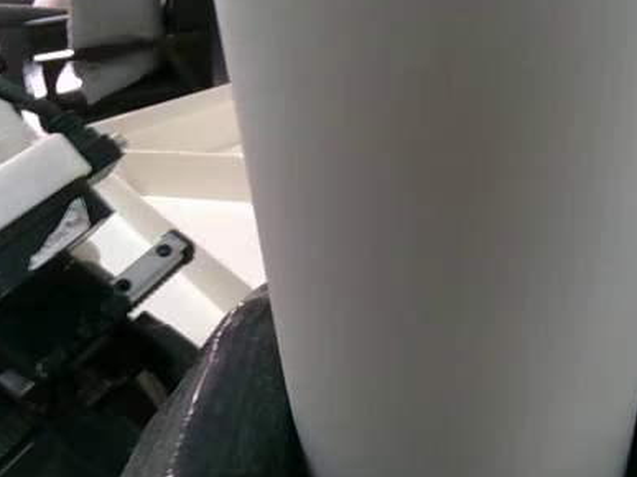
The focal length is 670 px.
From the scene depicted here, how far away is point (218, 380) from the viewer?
6.6 cm

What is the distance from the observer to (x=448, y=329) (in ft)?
0.172

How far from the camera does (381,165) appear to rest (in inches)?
2.04

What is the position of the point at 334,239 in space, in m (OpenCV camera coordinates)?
(0.001, 0.000, 0.054)

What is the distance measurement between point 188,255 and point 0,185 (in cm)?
7.6

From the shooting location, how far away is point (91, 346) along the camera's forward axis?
0.713 feet

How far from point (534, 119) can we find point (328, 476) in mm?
38

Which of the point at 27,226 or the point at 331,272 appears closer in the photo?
the point at 331,272

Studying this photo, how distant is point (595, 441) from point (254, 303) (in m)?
0.038

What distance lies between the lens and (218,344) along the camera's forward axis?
0.232 feet

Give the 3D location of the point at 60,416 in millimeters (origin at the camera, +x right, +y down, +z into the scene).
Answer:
(-79, 55, 214)

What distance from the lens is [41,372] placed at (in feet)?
0.666

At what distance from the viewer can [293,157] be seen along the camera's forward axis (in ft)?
0.180

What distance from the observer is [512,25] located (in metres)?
0.049

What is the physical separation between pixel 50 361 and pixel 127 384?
3.6 centimetres

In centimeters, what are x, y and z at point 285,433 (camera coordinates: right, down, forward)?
(-0.3, 1.8, 6.2)

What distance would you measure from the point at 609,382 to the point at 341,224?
0.027 meters

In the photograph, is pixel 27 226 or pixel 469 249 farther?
pixel 27 226

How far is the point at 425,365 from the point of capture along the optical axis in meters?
0.053

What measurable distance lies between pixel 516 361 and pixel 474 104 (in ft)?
0.069

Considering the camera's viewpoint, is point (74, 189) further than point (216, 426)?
Yes
